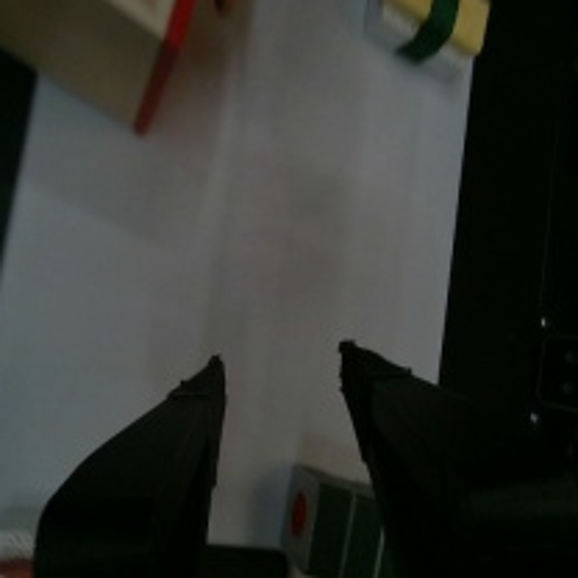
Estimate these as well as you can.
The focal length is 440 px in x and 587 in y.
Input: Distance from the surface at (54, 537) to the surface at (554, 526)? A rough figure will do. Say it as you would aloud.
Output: Eight centimetres.
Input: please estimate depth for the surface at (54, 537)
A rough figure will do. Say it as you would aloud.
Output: Seven centimetres.
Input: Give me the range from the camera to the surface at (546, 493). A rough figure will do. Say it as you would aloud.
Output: Seven centimetres.
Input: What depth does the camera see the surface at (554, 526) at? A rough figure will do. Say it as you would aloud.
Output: Seven centimetres.
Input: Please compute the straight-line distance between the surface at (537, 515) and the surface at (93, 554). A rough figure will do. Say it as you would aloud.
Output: Seven centimetres.
